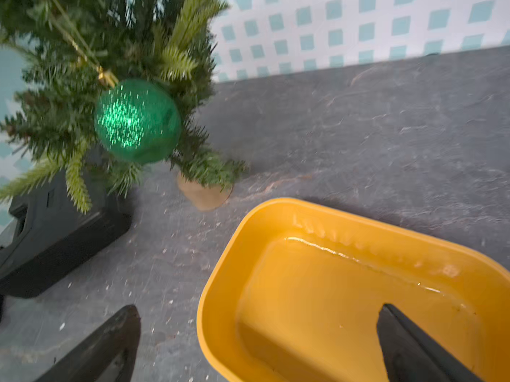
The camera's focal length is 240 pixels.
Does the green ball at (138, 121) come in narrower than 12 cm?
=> Yes
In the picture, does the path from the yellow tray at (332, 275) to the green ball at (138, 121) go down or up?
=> Up
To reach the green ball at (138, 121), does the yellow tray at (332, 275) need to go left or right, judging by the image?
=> Left
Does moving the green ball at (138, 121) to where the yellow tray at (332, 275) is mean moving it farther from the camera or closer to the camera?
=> Farther
